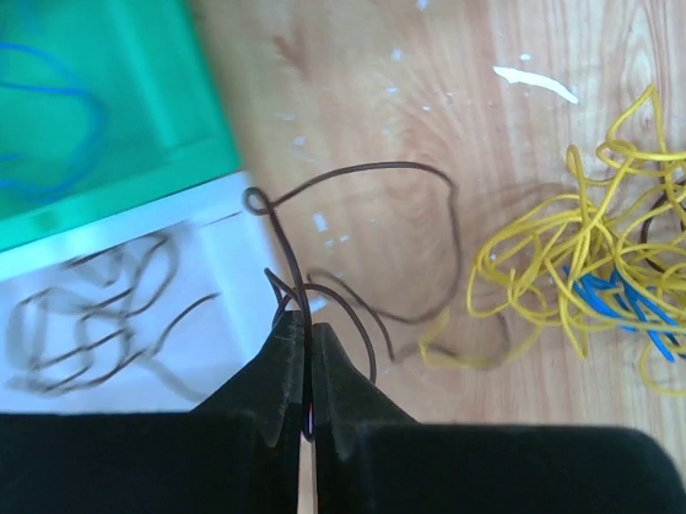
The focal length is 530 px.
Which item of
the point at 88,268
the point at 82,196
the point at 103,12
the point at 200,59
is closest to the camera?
the point at 82,196

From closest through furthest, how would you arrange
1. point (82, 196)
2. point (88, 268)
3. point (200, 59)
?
point (82, 196) → point (200, 59) → point (88, 268)

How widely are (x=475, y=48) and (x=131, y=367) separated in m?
0.237

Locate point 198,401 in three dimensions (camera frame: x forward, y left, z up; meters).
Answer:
(0.285, 0.080, -0.079)

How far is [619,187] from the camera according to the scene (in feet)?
0.720

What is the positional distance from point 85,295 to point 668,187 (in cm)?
27.9

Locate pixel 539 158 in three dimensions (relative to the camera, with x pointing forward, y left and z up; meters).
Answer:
(0.222, -0.080, 0.040)

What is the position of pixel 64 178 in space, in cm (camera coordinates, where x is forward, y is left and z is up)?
(26.1, 14.2, 4.0)

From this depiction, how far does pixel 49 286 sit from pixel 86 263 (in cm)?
3.1

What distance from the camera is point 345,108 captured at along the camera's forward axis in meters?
0.230

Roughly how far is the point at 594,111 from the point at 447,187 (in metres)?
0.063

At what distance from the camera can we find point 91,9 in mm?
235

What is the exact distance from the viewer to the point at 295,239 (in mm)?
252

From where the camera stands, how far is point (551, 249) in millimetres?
215

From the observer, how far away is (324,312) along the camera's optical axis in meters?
0.260

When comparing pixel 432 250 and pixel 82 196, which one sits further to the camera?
pixel 432 250

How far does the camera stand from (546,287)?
0.775 feet

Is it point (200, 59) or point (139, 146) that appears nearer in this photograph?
point (200, 59)

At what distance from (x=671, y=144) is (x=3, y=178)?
0.312m

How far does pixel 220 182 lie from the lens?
0.688ft

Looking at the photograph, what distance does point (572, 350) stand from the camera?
243 millimetres

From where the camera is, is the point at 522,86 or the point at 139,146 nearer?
the point at 522,86

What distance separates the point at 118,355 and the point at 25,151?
0.390 ft
